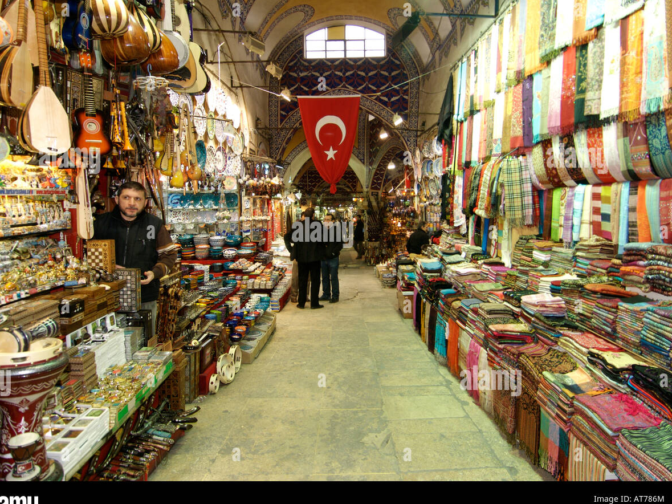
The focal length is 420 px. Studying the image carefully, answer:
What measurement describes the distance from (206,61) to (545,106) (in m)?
4.14

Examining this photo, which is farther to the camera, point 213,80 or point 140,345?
point 213,80

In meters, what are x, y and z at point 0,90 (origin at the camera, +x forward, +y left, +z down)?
(1.79, 1.44, -0.69)

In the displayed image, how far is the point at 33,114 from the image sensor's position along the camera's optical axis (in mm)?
1967

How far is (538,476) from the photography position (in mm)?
2385

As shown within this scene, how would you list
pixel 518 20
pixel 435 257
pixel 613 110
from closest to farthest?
1. pixel 613 110
2. pixel 518 20
3. pixel 435 257

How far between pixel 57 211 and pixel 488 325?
2.95 meters

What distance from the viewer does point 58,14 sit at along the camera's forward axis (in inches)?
89.8

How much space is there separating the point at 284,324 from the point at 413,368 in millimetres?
2353

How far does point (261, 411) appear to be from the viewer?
3.25 meters

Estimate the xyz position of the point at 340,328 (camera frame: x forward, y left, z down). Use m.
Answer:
(5.85, -0.06, 1.05)

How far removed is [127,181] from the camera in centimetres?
295

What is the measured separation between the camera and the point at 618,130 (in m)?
2.64

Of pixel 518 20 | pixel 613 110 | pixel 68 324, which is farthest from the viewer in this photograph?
pixel 518 20

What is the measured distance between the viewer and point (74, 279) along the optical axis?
2.41m

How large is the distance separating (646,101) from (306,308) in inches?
220

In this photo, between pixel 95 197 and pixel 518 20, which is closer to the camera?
pixel 95 197

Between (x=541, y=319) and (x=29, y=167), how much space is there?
3184 mm

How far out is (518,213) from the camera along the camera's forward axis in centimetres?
384

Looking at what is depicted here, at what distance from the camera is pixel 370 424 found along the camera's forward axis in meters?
3.03

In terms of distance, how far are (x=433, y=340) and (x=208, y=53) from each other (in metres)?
5.10

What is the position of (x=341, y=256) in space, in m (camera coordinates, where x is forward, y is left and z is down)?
(16.42, -0.21, 0.19)

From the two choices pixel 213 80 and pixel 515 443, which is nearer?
pixel 515 443
